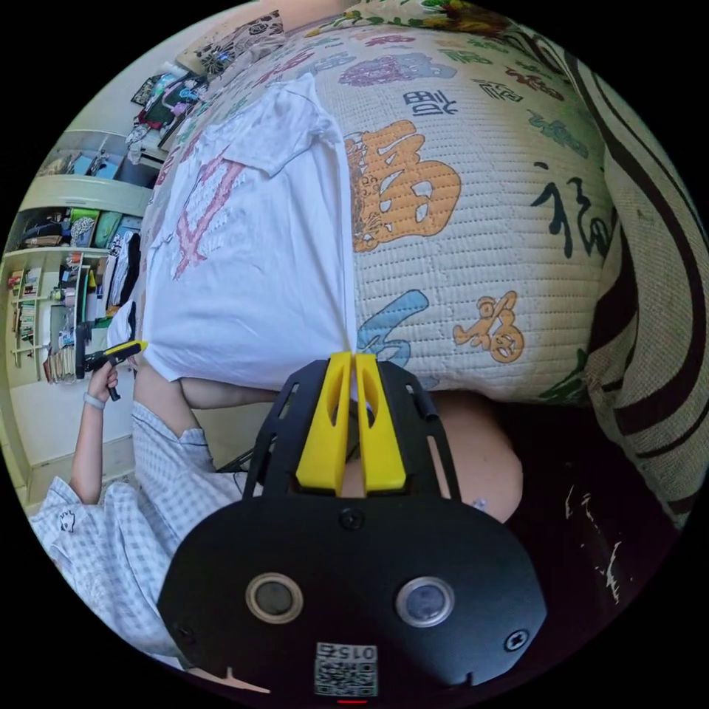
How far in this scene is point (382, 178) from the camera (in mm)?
147

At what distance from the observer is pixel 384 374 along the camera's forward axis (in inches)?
3.94

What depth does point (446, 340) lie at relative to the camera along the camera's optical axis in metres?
0.15

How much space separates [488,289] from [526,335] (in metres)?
0.05

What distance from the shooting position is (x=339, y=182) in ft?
0.52

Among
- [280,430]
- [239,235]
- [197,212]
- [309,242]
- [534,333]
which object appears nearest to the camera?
[280,430]

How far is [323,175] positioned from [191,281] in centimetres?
26.6

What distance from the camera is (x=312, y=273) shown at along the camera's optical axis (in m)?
0.18

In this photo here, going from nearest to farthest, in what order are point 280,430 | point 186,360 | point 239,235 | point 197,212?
point 280,430, point 239,235, point 197,212, point 186,360

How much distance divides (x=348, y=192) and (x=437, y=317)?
0.460 feet

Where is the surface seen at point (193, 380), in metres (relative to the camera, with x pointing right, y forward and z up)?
(-0.400, 0.435, -0.054)

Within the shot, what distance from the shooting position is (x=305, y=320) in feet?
0.63

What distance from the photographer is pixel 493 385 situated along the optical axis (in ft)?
0.48

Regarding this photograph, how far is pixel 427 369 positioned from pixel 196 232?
1.342 ft

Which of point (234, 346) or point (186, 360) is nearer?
point (234, 346)

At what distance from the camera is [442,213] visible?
0.440 ft

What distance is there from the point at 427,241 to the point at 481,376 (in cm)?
11.3

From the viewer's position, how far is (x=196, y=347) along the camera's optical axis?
0.957 feet

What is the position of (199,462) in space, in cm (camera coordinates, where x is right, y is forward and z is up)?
(-32.0, 33.5, -21.6)

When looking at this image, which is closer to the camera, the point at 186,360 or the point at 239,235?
the point at 239,235

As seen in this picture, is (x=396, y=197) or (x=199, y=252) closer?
(x=396, y=197)

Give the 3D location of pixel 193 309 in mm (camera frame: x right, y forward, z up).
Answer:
(-252, 271, 80)

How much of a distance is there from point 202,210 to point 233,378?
30.3 cm
